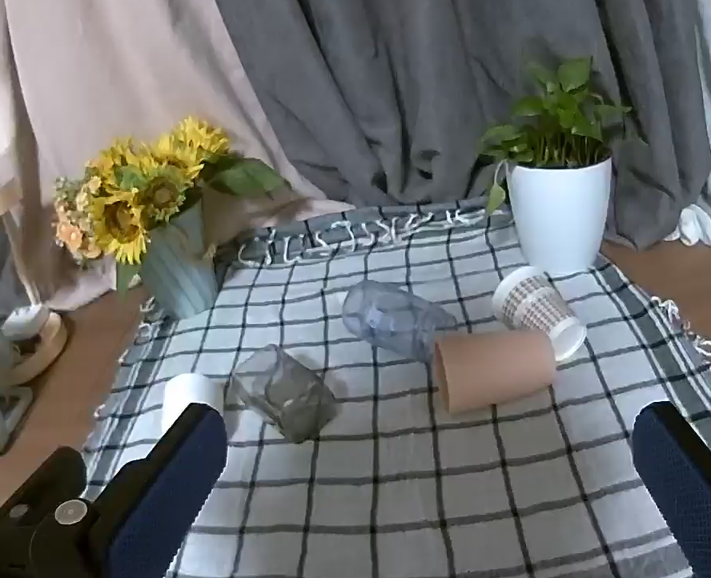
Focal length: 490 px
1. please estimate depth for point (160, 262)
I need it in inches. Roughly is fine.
Approx. 26 in
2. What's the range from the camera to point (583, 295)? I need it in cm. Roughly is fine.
Approx. 56 cm
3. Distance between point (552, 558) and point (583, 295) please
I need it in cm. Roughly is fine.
Approx. 35 cm
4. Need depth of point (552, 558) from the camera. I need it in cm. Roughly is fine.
Approx. 31 cm
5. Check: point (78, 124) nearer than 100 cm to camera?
Yes
